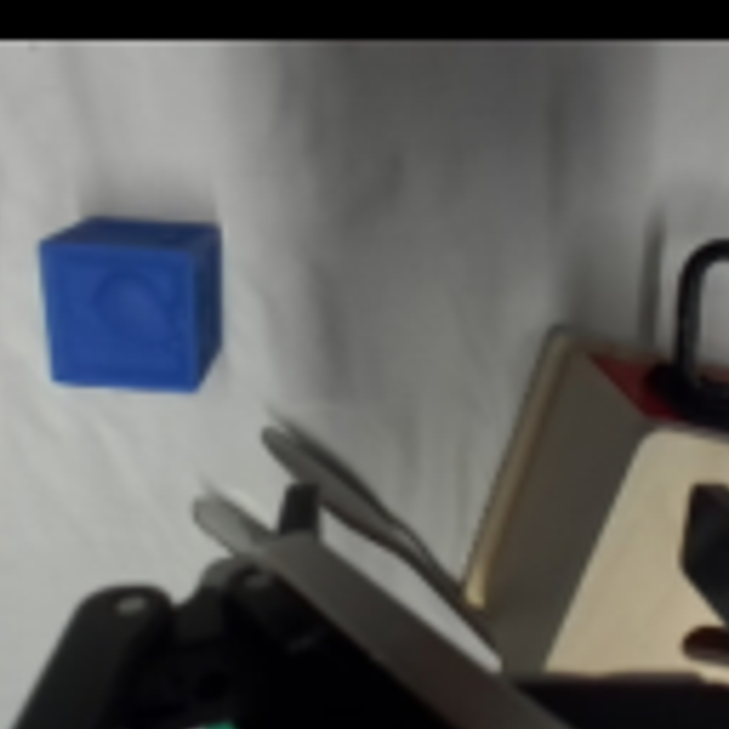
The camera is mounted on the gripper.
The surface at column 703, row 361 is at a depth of 30.8 cm.
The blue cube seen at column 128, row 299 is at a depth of 25.1 cm.
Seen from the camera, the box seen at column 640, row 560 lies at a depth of 22.0 cm.
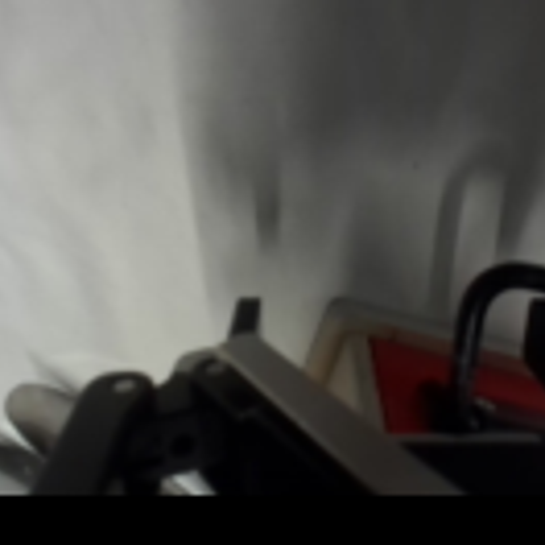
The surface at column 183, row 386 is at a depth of 11.0 cm.
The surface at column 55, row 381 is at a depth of 22.6 cm.
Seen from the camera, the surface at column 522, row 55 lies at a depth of 14.6 cm.
